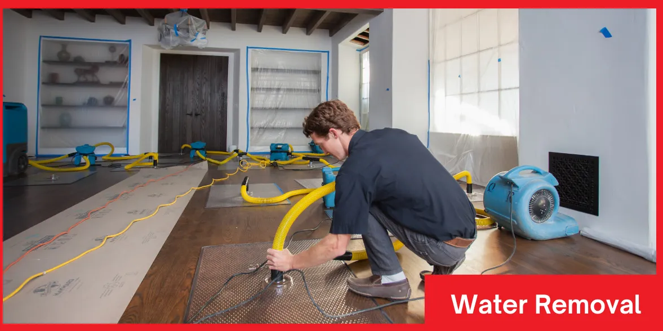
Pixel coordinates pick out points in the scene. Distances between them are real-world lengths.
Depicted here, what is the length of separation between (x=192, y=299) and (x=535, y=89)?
2625 mm

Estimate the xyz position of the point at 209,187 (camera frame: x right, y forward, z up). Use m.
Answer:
(-1.37, 3.94, -0.24)

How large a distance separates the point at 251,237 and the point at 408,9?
4593 mm

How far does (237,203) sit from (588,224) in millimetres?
2654

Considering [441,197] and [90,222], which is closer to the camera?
[441,197]

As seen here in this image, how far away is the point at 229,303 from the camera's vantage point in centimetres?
141

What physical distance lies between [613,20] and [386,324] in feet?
7.14

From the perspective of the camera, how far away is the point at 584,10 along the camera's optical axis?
7.33ft

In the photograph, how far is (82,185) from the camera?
3836 millimetres

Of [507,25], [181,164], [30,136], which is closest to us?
[507,25]

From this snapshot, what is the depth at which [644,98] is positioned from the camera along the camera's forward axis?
1.93 m

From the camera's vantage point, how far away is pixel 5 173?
4.14 meters

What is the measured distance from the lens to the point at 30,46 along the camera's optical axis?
6.89 m

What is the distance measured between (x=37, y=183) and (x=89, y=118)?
4.11 metres

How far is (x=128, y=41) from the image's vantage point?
727 centimetres

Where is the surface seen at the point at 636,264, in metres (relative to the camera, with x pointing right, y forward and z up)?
(1.57, 1.82, -0.51)

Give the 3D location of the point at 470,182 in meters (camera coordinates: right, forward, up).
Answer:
(1.33, 3.40, -0.16)

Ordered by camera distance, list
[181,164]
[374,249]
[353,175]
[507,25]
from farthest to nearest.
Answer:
[181,164] > [507,25] > [374,249] > [353,175]

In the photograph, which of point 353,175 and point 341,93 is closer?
point 353,175

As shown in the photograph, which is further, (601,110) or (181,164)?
(181,164)

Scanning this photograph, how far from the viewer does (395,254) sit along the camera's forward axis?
1459mm

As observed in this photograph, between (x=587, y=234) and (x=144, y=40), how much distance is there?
26.6ft

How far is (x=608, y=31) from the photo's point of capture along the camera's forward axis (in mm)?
2093
